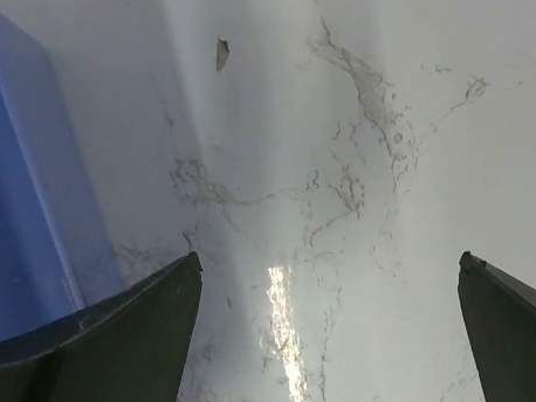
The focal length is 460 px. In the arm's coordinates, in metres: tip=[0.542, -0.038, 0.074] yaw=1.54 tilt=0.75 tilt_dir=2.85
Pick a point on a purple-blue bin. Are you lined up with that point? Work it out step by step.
Purple-blue bin: at (38, 261)
Where the gripper would land if lowered vertically: (299, 232)
Error right in the picture ≈ -0.104 m
Error up in the picture ≈ -0.006 m
Picture right, in the arm's axes = (cos(yaw), sin(yaw)) = (cos(1.54), sin(1.54)) = (0.031, 1.000)
Picture up, in the arm's axes = (-sin(yaw), cos(yaw)) = (-1.000, 0.031)
Move = error right × picture right + error up × picture up = -0.104 × (0.031, 1.000) + (-0.006) × (-1.000, 0.031) = (0.003, -0.104) m
Goal = tip + move = (0.542, -0.038) + (0.003, -0.104) = (0.545, -0.142) m
Length of the move = √(0.003² + (-0.104)²) = 0.104 m
Lined up (within 0.02 m)? 0.104 ≥ 0.02, so no
